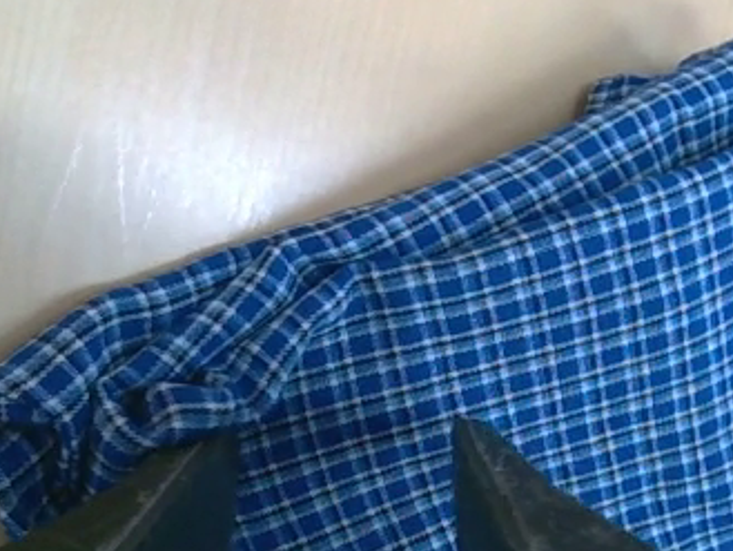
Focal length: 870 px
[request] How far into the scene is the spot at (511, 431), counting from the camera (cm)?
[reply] 18 cm.
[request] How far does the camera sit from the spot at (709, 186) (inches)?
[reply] 7 in.
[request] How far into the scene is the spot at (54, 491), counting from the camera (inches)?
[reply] 5 in.
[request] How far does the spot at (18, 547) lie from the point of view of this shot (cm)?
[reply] 9 cm.
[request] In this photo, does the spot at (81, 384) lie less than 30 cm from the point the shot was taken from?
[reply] Yes.
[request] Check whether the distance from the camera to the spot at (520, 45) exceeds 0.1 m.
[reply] Yes.
